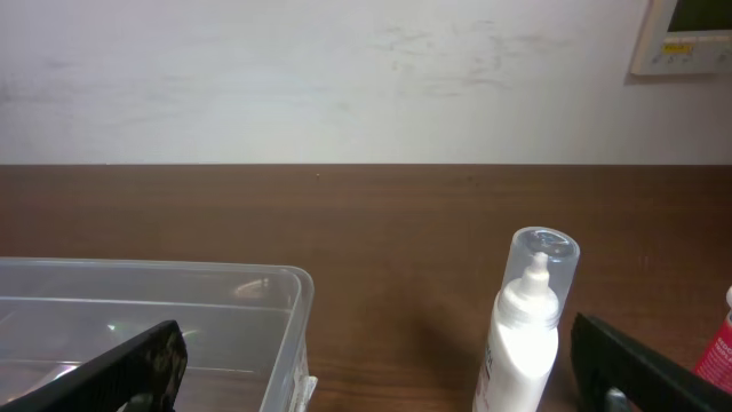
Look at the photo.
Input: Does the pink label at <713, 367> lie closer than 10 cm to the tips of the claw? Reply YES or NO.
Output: NO
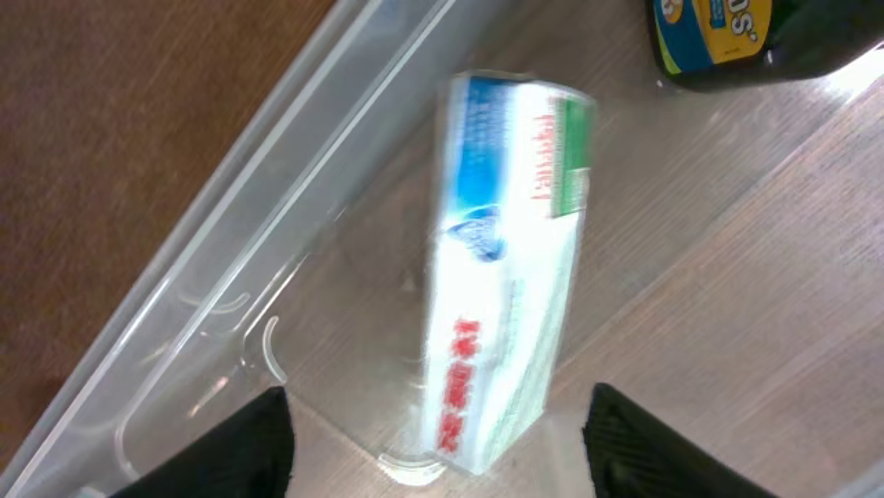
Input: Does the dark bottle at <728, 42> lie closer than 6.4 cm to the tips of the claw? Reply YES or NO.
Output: NO
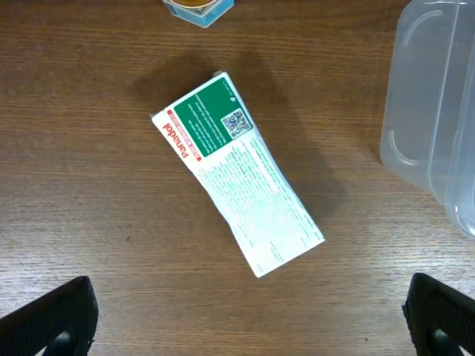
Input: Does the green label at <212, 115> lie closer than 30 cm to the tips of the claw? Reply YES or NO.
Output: YES
